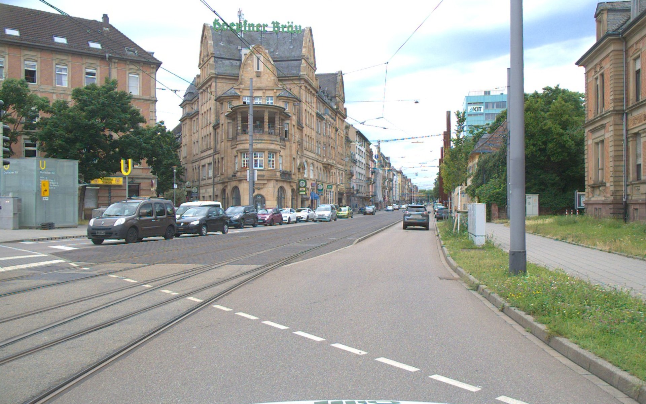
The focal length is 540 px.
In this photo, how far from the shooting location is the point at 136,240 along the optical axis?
2141 centimetres

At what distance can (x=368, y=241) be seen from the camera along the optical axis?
920 inches

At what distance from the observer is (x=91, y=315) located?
24.5ft

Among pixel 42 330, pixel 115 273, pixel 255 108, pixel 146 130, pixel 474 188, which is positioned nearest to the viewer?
pixel 42 330

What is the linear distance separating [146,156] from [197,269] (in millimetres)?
38322

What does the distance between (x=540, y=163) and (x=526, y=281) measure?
41400 mm

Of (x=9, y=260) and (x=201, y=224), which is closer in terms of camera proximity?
(x=9, y=260)

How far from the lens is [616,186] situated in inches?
1270

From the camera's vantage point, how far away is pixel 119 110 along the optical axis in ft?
147

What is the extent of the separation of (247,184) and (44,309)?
5409cm

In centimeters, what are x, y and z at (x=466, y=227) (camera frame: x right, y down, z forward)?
(648, 127, 2557)

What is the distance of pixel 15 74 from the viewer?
49655 millimetres

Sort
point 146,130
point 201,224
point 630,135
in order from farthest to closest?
point 146,130
point 630,135
point 201,224

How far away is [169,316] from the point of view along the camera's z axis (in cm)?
730

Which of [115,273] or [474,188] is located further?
[474,188]

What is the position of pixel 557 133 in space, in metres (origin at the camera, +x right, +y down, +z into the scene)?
(18.98, -5.12, 45.04)

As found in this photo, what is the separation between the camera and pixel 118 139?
151 ft

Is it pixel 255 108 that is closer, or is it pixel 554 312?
pixel 554 312

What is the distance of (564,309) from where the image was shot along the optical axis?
22.8ft

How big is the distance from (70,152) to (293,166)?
3141 centimetres

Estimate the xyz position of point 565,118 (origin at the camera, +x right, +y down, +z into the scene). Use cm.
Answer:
(1971, -639, 4520)

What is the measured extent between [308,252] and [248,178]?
3532cm

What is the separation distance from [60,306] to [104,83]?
50877mm
